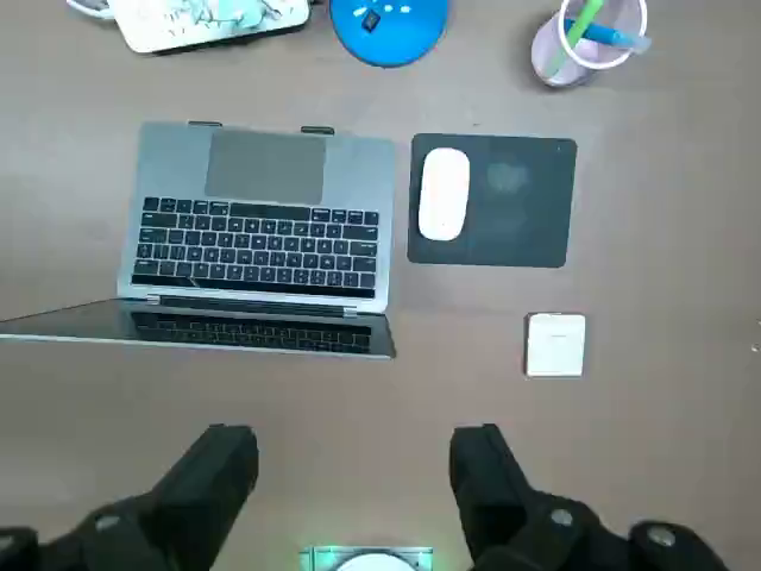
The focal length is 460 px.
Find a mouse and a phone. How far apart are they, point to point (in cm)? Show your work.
Mouse: at (444, 192), depth ≈ 56.1 cm
Phone: at (557, 346), depth ≈ 60.8 cm
Difference across the image ≈ 24.9 cm
Depth difference = 60.8 - 56.1 = 4.7 cm
Distance = sqrt(difference across the image^2 + depth difference^2) = sqrt(24.9^2 + 4.7^2) = 25.3 cm
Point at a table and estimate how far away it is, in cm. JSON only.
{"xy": [666, 476], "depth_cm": 65.9}
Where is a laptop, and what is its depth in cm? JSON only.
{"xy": [263, 238], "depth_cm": 52.9}
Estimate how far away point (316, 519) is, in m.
0.673
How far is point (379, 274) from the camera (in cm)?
52.6
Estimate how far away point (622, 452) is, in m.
0.652
